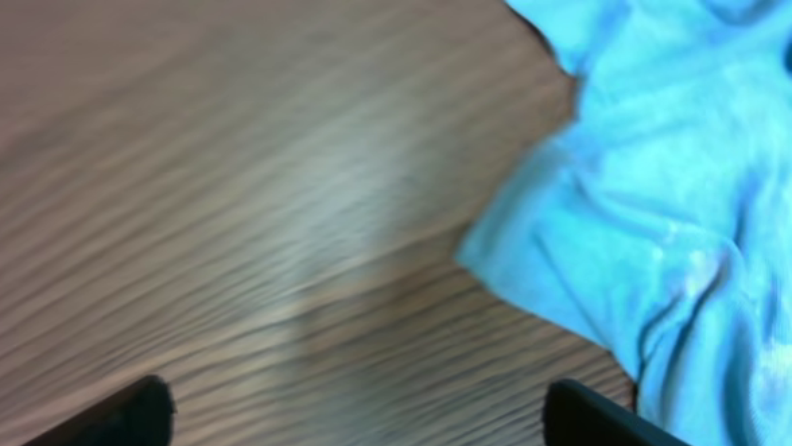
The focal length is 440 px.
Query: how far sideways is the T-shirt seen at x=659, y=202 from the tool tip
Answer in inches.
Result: right by 4.8
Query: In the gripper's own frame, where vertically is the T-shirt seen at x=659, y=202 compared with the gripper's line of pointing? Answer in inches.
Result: up by 0.5
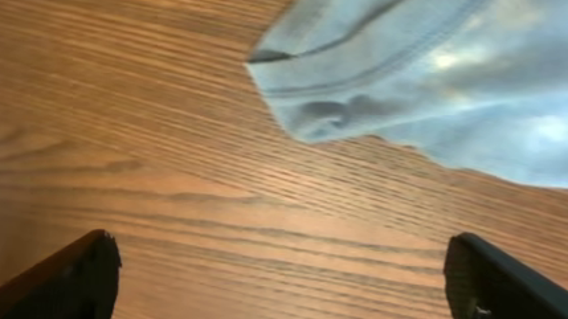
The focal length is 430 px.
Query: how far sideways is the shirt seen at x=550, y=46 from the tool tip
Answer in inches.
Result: right by 4.3
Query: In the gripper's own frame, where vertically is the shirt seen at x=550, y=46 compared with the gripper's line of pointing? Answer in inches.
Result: up by 0.7
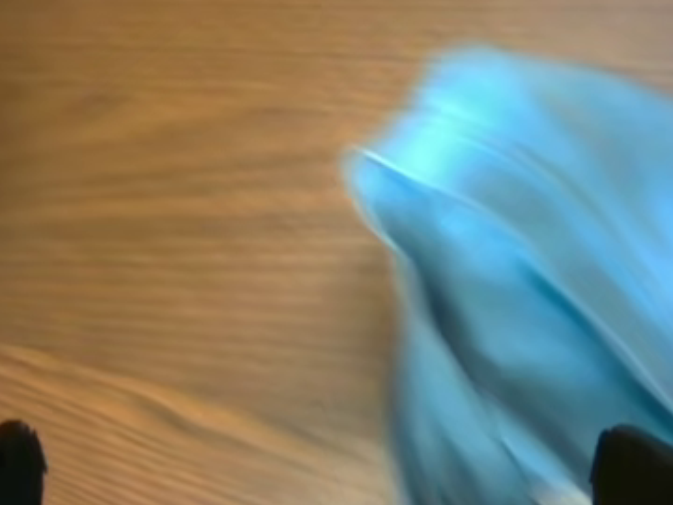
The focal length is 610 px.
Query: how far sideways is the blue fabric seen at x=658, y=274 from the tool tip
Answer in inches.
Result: right by 4.1
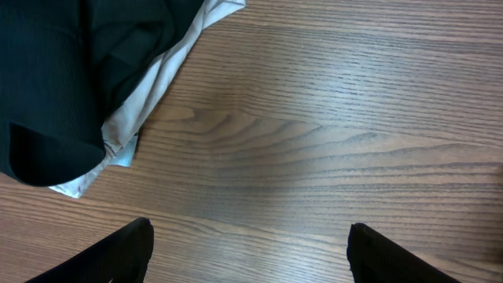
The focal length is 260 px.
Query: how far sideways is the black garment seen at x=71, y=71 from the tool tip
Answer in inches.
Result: left by 4.1
